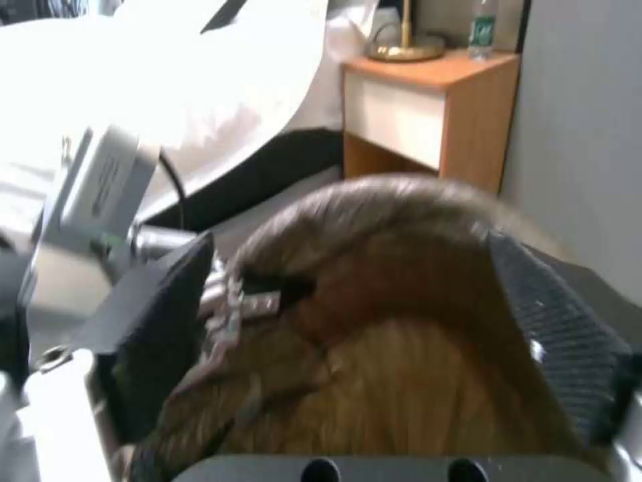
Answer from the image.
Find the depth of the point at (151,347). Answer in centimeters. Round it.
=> 8cm.
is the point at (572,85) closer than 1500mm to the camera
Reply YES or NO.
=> YES.
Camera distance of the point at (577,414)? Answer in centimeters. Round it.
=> 8cm.
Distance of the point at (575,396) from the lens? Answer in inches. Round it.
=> 3in.
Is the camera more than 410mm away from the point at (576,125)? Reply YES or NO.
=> YES.
